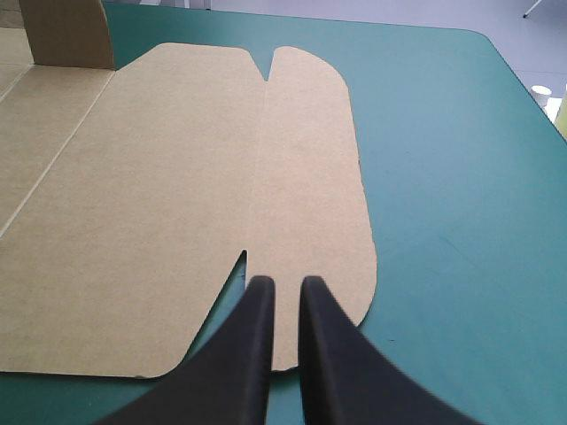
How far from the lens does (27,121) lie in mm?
440

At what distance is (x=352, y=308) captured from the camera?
0.305 metres

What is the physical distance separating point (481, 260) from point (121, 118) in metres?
0.366

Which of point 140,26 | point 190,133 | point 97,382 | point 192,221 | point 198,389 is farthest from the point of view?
point 140,26

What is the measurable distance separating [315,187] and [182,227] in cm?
12.6

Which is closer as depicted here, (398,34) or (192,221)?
(192,221)

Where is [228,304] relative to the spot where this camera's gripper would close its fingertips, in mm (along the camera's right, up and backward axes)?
(-39, -45, -179)

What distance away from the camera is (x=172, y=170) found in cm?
40.2

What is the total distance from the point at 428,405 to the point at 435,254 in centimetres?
30.0

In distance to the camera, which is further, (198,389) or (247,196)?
(247,196)

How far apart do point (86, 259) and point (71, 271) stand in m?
0.013

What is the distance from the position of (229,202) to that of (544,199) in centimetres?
29.0

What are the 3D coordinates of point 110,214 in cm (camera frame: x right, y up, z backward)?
(-13.8, -1.8, -35.3)

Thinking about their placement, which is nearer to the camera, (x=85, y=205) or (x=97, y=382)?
(x=97, y=382)

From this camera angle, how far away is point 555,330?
0.304m

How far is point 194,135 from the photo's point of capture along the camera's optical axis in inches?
17.68

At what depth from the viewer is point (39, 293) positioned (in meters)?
0.295

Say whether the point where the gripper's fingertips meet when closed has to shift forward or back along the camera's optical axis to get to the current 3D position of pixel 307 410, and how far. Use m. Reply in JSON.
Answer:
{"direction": "back", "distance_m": 0.024}

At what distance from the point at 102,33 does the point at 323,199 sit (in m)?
0.327

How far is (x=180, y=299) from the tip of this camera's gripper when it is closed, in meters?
0.194

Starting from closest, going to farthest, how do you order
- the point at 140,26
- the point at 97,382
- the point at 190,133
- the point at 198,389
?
the point at 198,389 < the point at 97,382 < the point at 190,133 < the point at 140,26

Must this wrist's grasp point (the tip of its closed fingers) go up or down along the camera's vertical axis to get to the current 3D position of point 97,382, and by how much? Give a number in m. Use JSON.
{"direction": "down", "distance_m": 0.078}

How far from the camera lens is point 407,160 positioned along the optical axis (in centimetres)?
43.9

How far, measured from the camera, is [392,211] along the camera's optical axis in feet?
1.251

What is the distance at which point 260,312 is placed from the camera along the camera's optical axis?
3.76 inches

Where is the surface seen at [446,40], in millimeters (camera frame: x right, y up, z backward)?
(249, 231, -672)

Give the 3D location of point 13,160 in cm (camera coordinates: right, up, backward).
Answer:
(-24.0, 2.8, -39.4)
